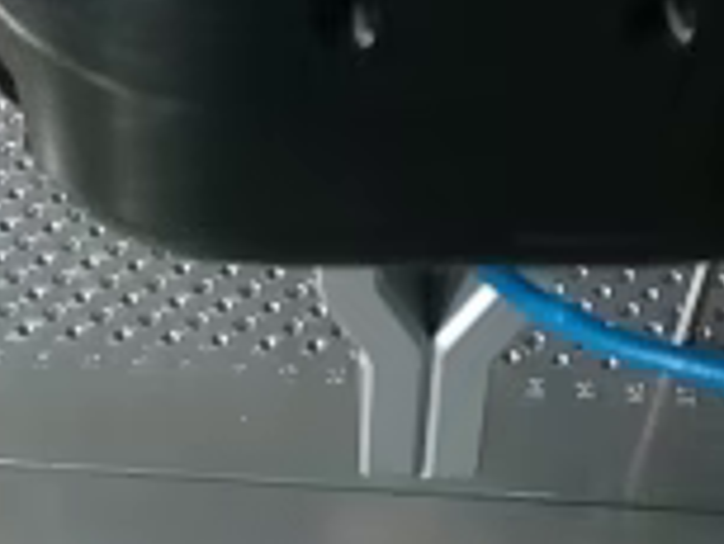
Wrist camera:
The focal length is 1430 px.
| the spot at pixel column 414, row 503 depth (from camera) | 21 inches |
| measured depth of the spot at pixel column 11, row 418 | 22 inches |
| the spot at pixel column 641, row 281 camera range | 24 inches |
| measured distance the spot at pixel column 414, row 503 to the spot at pixel column 120, row 376 | 5 inches |
| the spot at pixel column 683, row 470 depth value | 22 inches |
| the spot at pixel column 120, row 376 depth from viewpoint | 22 inches |
| sensor-to-spot at pixel column 49, row 324 distance | 23 inches |
| range to the spot at pixel column 655, row 324 | 24 inches |
